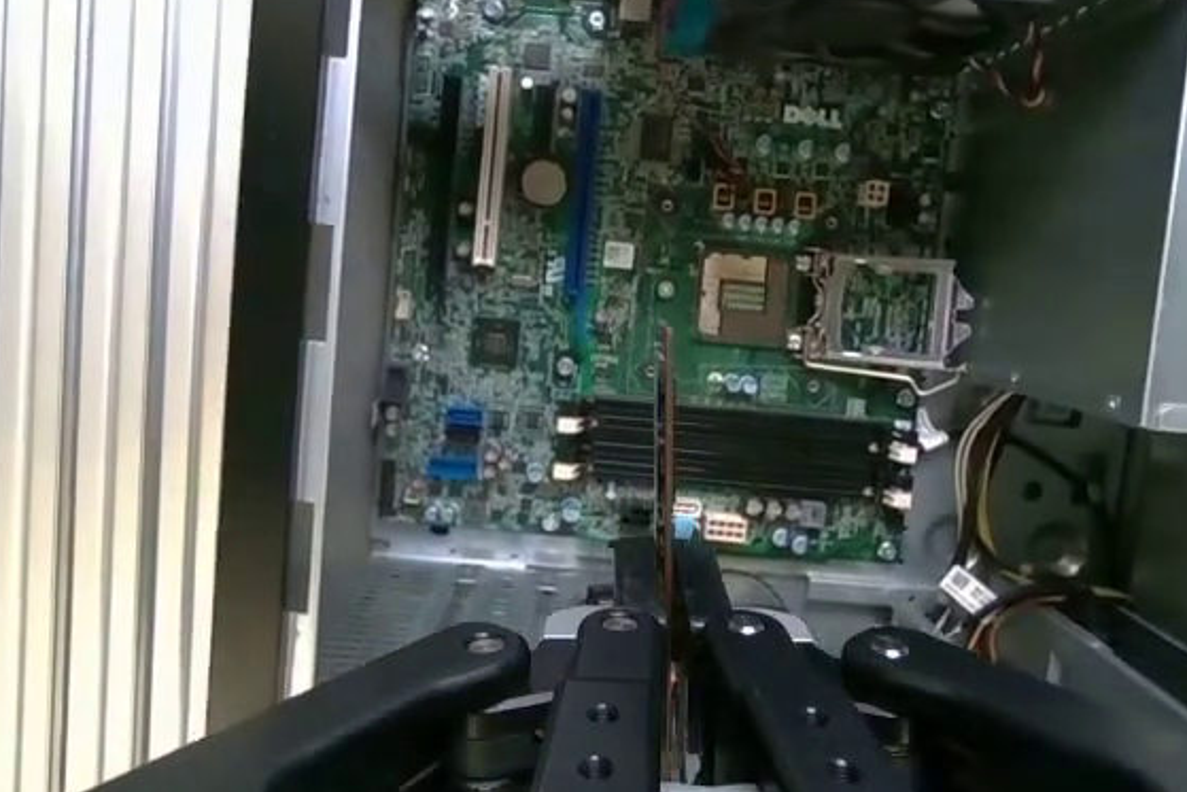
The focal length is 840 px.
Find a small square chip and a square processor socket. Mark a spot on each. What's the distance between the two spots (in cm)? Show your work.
Small square chip: pixel (491, 336), depth ≈ 38.4 cm
Square processor socket: pixel (746, 289), depth ≈ 38.3 cm
Gap across the image ≈ 11.8 cm
Depth gap = 38.4 - 38.3 = 0.1 cm
Straight-line distance = √(gap across the image² + depth gap²) = √(11.8² + 0.1²) = 11.8 cm
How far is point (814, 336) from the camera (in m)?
0.381
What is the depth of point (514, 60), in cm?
37.5
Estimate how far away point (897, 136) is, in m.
0.380
